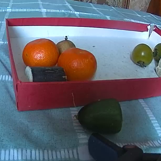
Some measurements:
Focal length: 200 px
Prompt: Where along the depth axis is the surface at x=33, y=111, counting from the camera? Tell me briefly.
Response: The surface at x=33, y=111 is at a depth of 0.178 m.

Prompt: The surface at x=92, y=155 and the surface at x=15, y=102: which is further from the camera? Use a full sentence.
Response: Out of the surface at x=92, y=155 and the surface at x=15, y=102, the one further from the camera is the surface at x=15, y=102.

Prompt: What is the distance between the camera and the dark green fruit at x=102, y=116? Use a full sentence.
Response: Relative to the camera, the dark green fruit at x=102, y=116 sits at a depth of 0.161 m.

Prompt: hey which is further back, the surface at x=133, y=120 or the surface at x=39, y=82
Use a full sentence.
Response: Of the surface at x=133, y=120 and the surface at x=39, y=82, the camera is farther from the surface at x=133, y=120.

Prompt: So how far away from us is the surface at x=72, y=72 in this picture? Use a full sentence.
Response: Looking through the camera, the surface at x=72, y=72 is about 0.211 m away.

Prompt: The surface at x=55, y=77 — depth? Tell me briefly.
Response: The surface at x=55, y=77 is at a depth of 0.176 m.

